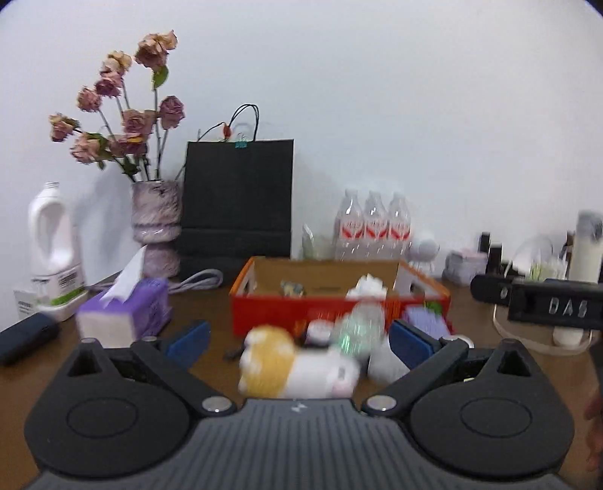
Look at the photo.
> Of the two, the surface at (392, 388) and the surface at (217, 190), which is closest to the camera? Answer in a sentence.
The surface at (392, 388) is the nearer one.
> distance from camera to the surface at (443, 122)? In cm, please. Tell me briefly.
Somewhere near 65.6cm.
> From the camera's point of view, which is nearer: the surface at (211, 343) or the surface at (195, 67)? Answer in a sentence.
The closer one is the surface at (211, 343).
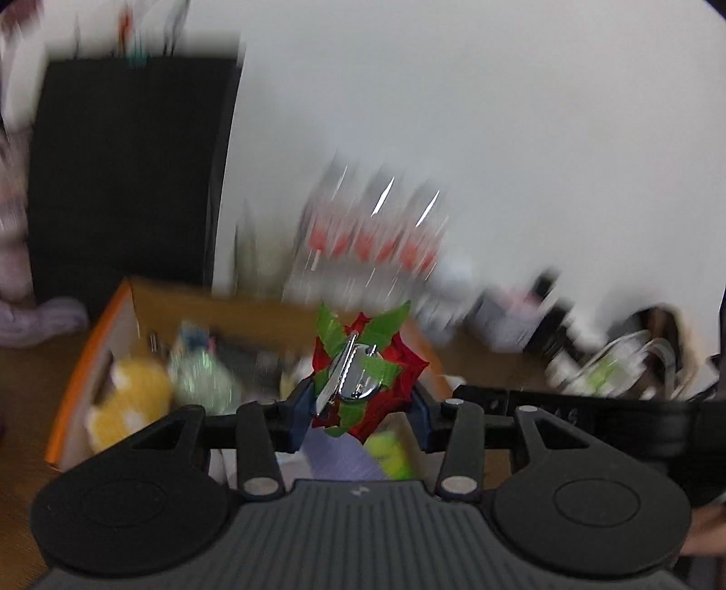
> Of the two, the surface at (96, 447) and the surface at (555, 189), which is closest to the camera? Answer in a sentence.
The surface at (96, 447) is the nearer one.
> distance from camera to the surface at (243, 459)? In cm, please. Tell me briefly.
Somewhere near 6.8cm.
> From the camera's point of view, which is nearer: the surface at (85, 179) or the surface at (588, 134)? Answer in a sentence.
The closer one is the surface at (85, 179).
